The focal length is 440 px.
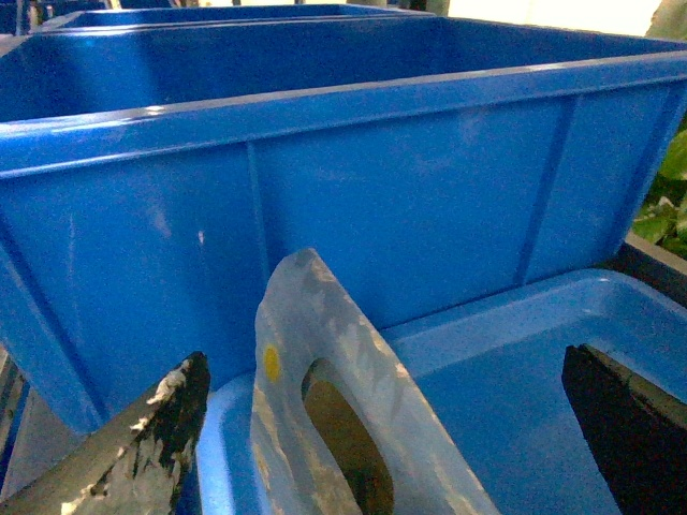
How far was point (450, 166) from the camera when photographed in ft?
0.783

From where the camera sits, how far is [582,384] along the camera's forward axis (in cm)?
9.6

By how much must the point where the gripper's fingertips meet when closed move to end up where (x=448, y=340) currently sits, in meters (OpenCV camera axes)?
(0.055, 0.030, 0.197)

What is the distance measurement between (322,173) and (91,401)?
166 mm

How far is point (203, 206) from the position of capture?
7.47 inches

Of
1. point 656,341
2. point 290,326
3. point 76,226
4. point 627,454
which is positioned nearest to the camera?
point 627,454

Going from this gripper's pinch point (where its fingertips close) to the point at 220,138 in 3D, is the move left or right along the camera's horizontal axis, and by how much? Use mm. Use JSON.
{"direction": "left", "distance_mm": 62}

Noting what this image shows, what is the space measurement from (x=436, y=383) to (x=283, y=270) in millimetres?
188

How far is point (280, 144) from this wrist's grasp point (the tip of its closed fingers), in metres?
0.123

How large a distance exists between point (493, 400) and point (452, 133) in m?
0.174

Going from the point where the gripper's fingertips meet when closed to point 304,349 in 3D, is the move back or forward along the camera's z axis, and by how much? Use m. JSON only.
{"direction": "forward", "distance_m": 0.021}

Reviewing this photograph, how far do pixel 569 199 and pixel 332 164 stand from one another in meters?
0.188

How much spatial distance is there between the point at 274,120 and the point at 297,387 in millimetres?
110

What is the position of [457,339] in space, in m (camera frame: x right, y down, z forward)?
(0.071, 0.052, 0.300)

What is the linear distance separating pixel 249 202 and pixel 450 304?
174mm

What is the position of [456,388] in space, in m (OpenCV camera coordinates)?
(0.068, 0.084, 0.289)

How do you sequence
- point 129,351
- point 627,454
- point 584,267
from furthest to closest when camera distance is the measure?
point 584,267 > point 129,351 > point 627,454

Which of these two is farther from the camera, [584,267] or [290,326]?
[584,267]

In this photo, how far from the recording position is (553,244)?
1.058ft

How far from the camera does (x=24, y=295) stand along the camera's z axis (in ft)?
0.579

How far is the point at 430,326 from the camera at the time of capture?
291mm

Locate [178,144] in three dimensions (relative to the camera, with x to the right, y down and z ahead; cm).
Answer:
(-6.8, -4.7, 16.6)

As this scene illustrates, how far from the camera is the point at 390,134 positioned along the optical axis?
8.28 inches

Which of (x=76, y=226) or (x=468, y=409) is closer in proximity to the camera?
(x=76, y=226)

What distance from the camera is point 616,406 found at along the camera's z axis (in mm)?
84

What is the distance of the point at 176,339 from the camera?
0.223 m
